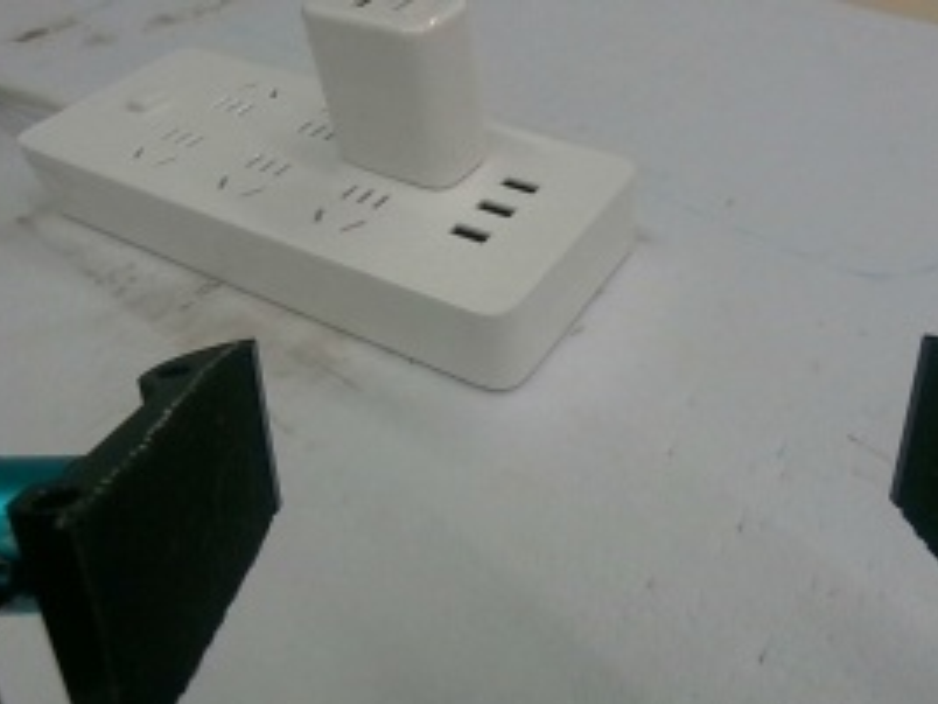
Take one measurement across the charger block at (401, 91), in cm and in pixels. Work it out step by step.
Real size ≈ 4.7 cm
Endpoints: (327, 98), (477, 85)
Apparent size = √((477 - 327)² + (98 - 85)²) = 151 px
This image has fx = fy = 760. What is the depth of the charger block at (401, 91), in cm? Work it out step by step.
Depth = focal length × real size / apparent size = 760 × 4.7 / 151 = 23.7 cm
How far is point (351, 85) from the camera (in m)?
0.226
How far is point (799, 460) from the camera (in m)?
0.200
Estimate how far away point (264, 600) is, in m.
0.180
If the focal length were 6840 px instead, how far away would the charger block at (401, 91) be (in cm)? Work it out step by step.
Depth = focal length × real size / apparent size = 6840 × 4.7 / 151 = 212.9 cm
